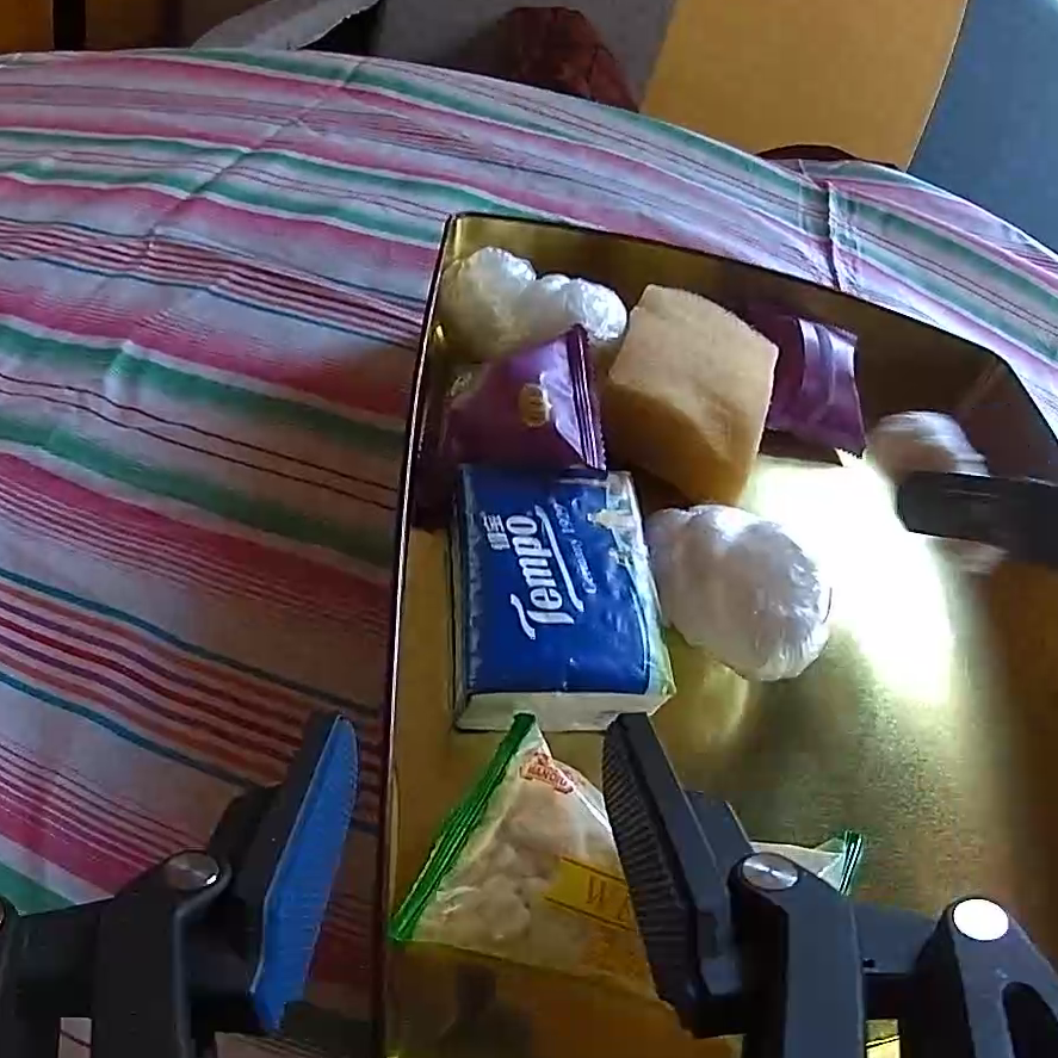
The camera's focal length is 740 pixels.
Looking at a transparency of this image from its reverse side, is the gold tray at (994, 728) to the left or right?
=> left
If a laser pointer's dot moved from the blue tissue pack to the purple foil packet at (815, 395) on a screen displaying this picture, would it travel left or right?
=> right
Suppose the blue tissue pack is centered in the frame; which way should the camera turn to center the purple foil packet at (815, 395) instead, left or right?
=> right
